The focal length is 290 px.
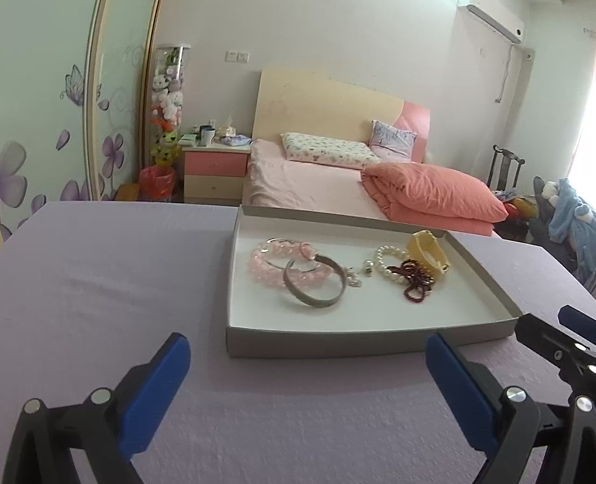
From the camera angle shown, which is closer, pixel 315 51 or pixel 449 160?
pixel 315 51

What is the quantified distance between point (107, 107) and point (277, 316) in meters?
1.67

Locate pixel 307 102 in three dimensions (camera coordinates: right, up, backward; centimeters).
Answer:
(6.6, 106.1, -198.9)

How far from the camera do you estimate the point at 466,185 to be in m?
1.26

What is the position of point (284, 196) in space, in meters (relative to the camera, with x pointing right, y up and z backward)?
(-0.059, 0.204, -1.283)

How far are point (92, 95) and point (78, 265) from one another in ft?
4.28

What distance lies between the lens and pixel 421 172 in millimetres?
1286

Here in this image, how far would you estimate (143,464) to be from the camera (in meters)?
0.12

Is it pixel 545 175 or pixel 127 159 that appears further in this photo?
pixel 545 175

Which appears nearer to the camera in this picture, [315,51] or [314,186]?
[314,186]

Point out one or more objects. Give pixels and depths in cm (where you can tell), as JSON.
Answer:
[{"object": "lavender table", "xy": [77, 288], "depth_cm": 22.6}, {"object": "pink bead bracelet", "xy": [282, 262]}, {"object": "tray", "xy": [357, 344], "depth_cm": 21.3}, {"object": "silver bangle", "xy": [315, 286]}]

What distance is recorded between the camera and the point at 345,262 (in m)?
0.35

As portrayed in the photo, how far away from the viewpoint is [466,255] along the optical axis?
14.68 inches

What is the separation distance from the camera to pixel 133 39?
4.161 ft

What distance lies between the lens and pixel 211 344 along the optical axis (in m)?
0.21

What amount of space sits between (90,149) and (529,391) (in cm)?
173.6

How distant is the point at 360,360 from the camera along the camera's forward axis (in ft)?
0.73
